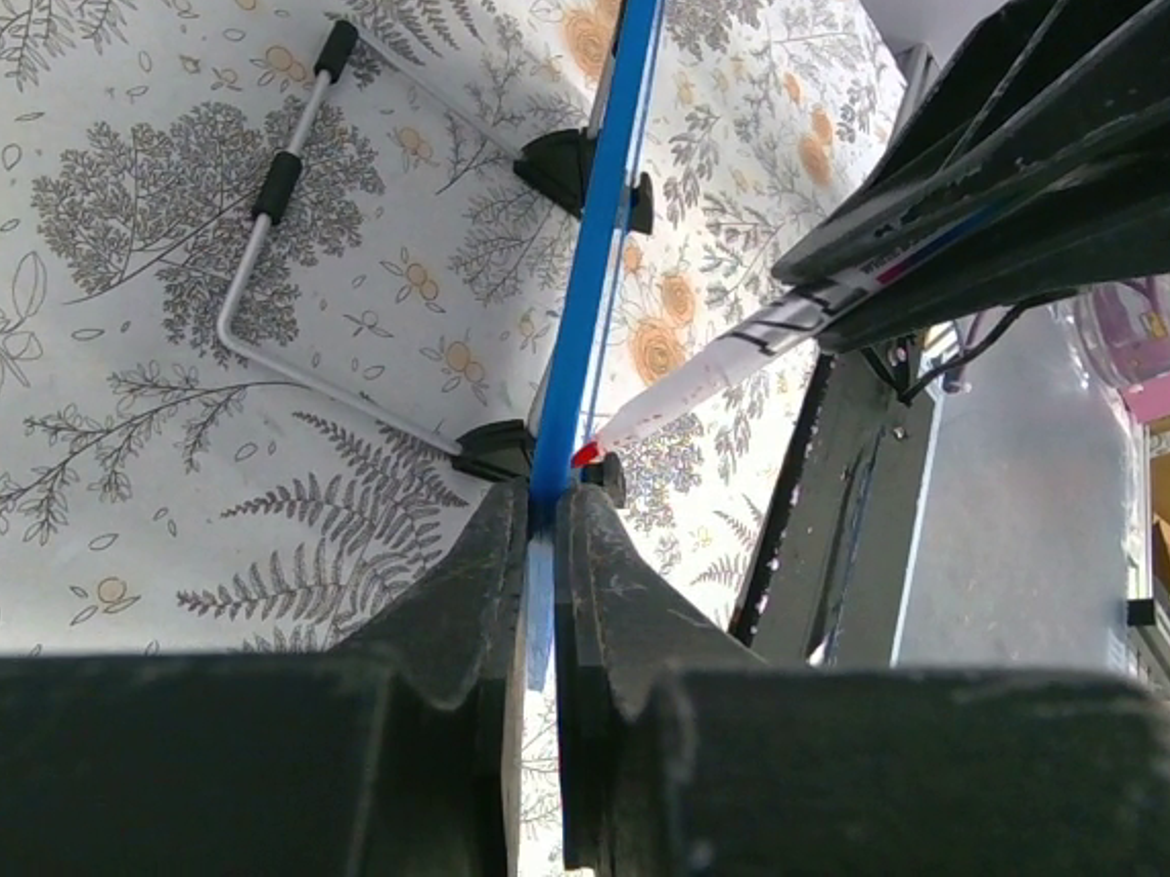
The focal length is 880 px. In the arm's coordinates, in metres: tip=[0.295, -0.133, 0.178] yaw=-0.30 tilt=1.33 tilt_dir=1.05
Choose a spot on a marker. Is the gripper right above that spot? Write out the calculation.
Marker: pixel (782, 326)
Going straight down, the gripper lands at: (196, 606)
Offset right in the image ≈ 0.038 m
Offset up in the image ≈ 0.039 m
Image right, in the arm's axes = (cos(yaw), sin(yaw)) = (cos(-0.30), sin(-0.30)) = (0.955, -0.296)
Image up, in the arm's axes = (-sin(yaw), cos(yaw)) = (0.296, 0.955)
Move = offset right × image right + offset up × image up = 0.038 × (0.955, -0.296) + 0.039 × (0.296, 0.955) = (0.048, 0.026) m
Goal = tip + move = (0.295, -0.133) + (0.048, 0.026) = (0.343, -0.107) m
Distance to move = √(0.048² + 0.026²) = 0.055 m
Lined up (within 0.02 m)? 0.055 ≥ 0.02, so no
